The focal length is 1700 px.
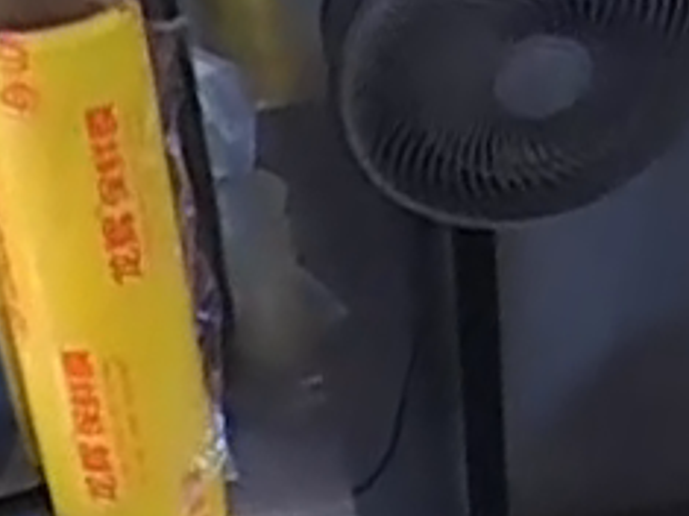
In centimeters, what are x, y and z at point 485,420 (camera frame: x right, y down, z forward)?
(14.4, 16.7, 174.2)

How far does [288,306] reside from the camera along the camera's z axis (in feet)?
4.782

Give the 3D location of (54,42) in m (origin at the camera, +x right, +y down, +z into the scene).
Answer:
(-0.133, -0.099, 0.793)

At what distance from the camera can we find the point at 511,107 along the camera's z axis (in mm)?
1260

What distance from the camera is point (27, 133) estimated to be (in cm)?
82.3

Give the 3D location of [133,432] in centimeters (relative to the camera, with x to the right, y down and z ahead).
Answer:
(-11.2, 9.3, 92.0)

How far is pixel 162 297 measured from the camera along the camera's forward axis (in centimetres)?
89.9

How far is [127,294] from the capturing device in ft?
2.907

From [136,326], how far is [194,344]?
0.163 feet

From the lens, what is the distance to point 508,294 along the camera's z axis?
152.5cm

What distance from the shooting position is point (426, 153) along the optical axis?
129.8cm

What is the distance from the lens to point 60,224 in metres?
0.852

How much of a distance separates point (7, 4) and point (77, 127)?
0.250ft

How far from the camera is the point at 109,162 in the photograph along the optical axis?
2.769ft

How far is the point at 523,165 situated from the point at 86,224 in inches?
20.74

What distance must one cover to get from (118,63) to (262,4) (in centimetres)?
117.1
